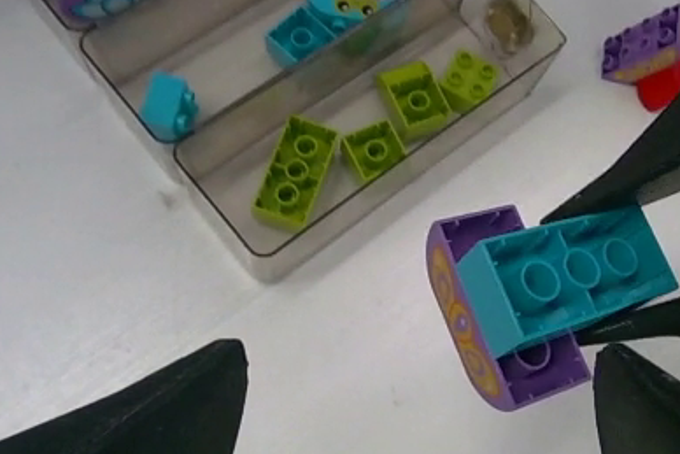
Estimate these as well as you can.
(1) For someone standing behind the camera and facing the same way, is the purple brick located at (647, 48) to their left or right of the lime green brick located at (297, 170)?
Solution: right
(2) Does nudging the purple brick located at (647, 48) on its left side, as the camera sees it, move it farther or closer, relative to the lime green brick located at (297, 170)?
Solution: farther
